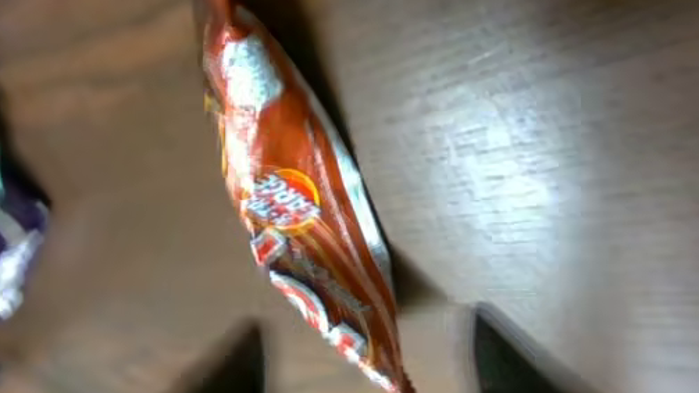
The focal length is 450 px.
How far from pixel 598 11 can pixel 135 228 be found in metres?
0.24

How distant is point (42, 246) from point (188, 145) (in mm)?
198

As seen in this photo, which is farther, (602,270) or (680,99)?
(602,270)

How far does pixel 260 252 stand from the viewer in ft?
0.54

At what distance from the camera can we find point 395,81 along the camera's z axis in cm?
13.8

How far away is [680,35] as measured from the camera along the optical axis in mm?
103

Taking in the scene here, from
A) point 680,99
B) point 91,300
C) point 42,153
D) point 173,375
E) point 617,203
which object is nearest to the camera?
point 680,99

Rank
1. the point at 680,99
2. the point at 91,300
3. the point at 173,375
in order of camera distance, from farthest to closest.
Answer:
1. the point at 173,375
2. the point at 91,300
3. the point at 680,99

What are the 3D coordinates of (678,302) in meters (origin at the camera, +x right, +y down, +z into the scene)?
(0.109, 0.035, 0.148)

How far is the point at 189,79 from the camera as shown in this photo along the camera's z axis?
17.0 centimetres

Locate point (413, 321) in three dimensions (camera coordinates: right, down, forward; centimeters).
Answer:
(2.9, 5.7, 20.7)

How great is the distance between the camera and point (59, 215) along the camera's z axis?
27.8cm

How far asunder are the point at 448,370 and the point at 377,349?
62 millimetres

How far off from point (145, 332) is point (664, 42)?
1.162 ft

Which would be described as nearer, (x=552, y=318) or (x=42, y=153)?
(x=552, y=318)

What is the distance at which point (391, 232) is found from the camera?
0.584ft

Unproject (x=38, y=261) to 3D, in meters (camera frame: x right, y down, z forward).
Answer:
(-0.230, 0.048, 0.335)

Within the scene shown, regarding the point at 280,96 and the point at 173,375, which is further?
the point at 173,375

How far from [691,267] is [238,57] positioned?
14.9 cm

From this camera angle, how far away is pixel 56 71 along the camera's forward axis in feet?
0.65

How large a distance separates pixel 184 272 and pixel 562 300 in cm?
19.7

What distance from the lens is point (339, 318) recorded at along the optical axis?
17.3 cm

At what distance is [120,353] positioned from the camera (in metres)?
0.39
